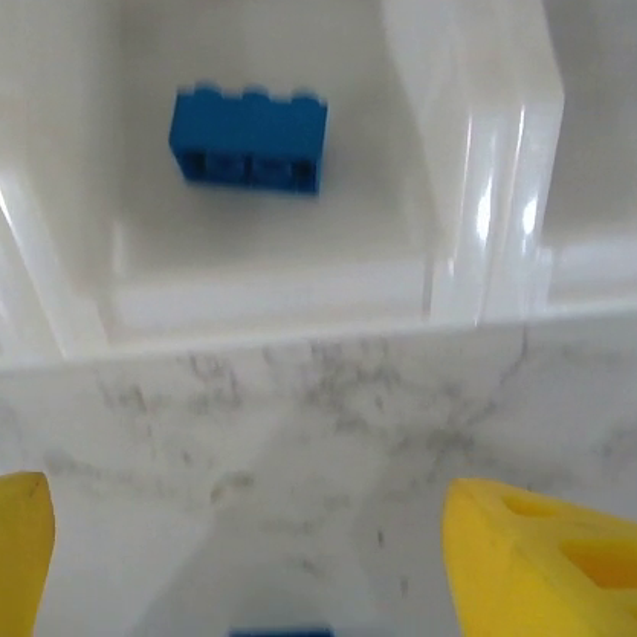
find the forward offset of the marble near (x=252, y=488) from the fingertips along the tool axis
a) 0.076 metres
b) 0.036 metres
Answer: a
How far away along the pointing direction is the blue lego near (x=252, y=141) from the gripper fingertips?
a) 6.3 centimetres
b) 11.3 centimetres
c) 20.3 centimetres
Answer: b
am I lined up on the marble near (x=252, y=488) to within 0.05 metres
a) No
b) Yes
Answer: a
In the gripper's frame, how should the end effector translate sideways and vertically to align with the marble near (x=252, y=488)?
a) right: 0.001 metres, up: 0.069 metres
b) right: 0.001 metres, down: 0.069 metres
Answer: b
